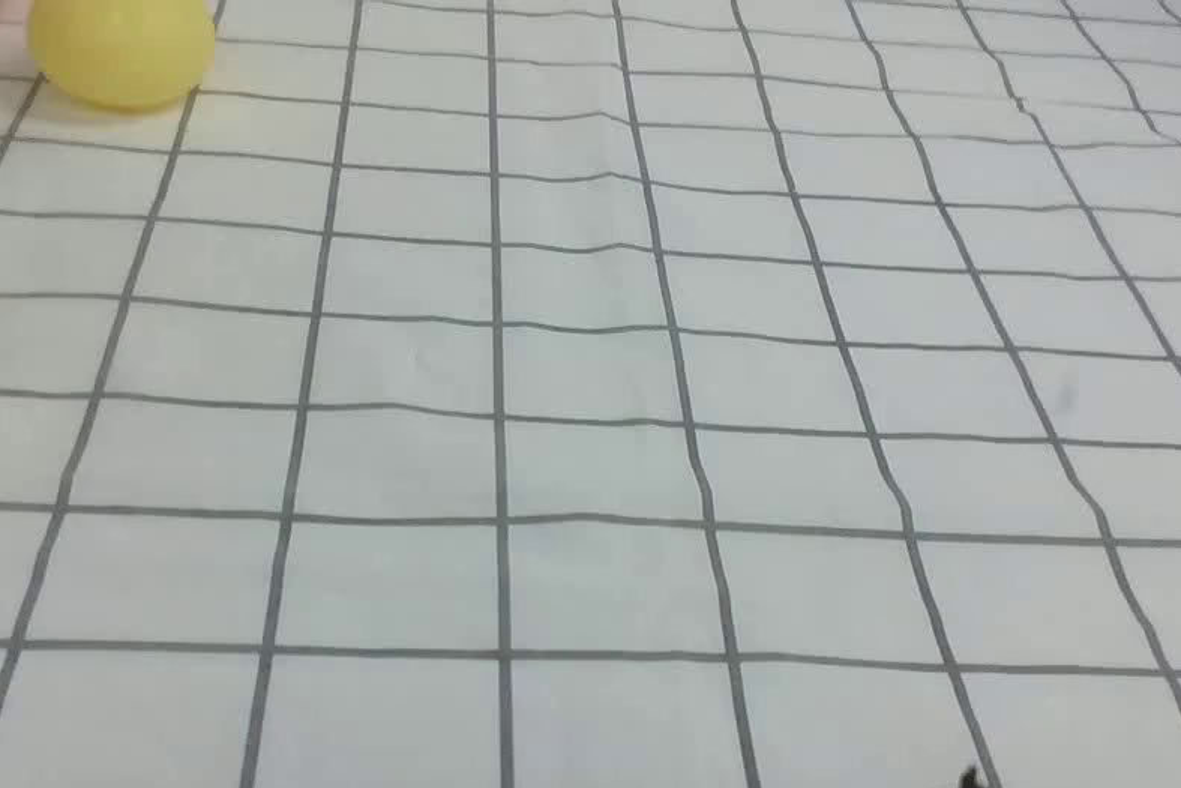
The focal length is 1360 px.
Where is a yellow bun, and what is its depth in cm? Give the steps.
Location: (123, 47)
Edges: (30, 57), (213, 57)
Size in the image = 213 - 30 = 183 px
True size ≈ 5.6 cm
Distance from the camera = focal length · true size / size in the image = 1360 · 5.6 / 183 = 41.6 cm
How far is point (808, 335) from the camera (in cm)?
39.1
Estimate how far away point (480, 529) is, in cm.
32.1
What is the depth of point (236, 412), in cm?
34.3
